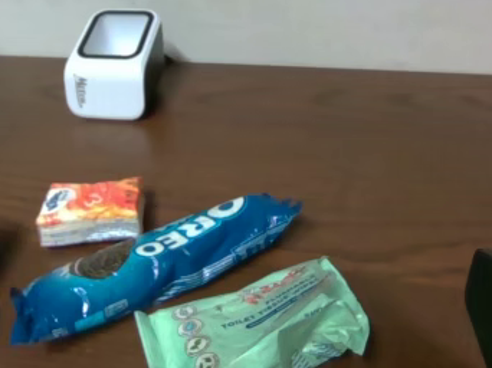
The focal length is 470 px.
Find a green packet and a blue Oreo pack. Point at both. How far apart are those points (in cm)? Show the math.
Green packet: at (242, 339), depth ≈ 23.5 cm
Blue Oreo pack: at (146, 269), depth ≈ 28.2 cm
Gap in the image plane ≈ 6.0 cm
Depth gap = 28.2 − 23.5 = 4.7 cm
Distance = √(gap in the image plane² + depth gap²) = √(6.0² + 4.7²) = 7.6 cm
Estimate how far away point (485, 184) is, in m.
0.386
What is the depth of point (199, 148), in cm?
44.8
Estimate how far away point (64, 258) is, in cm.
33.2
